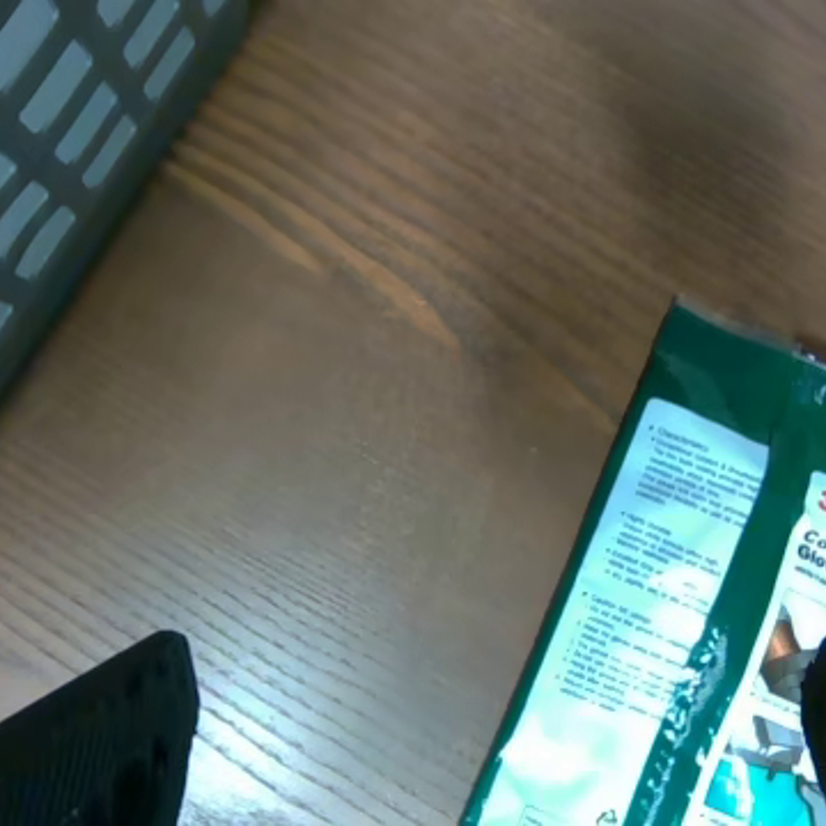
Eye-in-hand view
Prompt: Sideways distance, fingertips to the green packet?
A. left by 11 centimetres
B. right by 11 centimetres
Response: B

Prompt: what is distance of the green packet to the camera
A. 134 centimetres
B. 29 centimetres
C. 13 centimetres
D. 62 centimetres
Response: B

